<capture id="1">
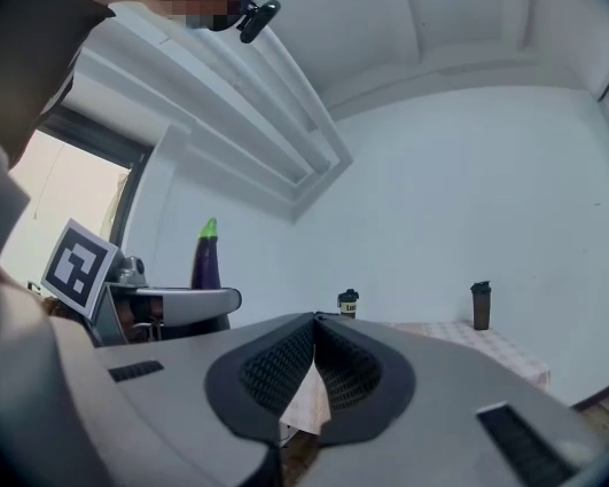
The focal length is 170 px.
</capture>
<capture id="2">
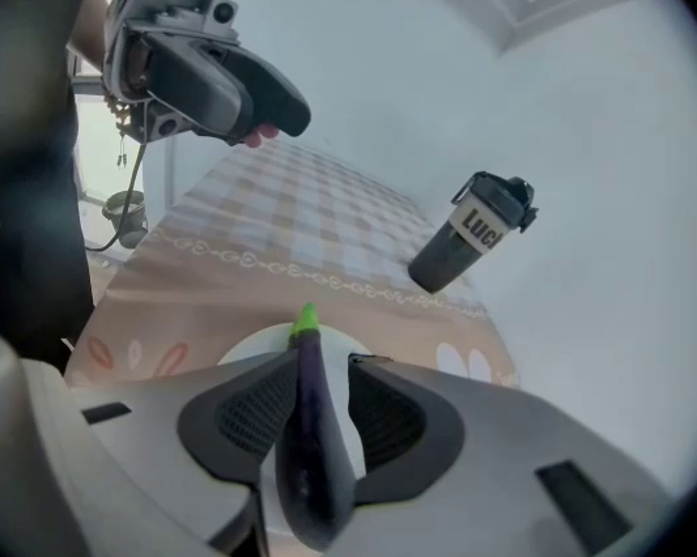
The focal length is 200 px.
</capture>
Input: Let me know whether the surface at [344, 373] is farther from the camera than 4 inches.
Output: Yes.
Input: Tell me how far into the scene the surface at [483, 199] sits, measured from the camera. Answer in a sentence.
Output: It's about 9 inches away.
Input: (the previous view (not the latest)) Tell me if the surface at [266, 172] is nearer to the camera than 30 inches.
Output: No.
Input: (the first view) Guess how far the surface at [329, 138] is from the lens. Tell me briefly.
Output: 35 inches or so.
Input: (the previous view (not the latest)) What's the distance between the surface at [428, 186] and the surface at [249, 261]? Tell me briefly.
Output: 39 inches or so.
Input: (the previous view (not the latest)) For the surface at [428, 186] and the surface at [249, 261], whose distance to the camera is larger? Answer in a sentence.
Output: I think the surface at [249, 261].
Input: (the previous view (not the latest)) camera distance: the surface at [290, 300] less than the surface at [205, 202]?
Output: No.
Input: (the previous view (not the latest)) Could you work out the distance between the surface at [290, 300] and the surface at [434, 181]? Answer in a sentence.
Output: It comes to 41 inches.
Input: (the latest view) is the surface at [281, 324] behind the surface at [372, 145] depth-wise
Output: No.
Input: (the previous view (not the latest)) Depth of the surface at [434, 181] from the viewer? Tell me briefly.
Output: Depth: 24 inches.
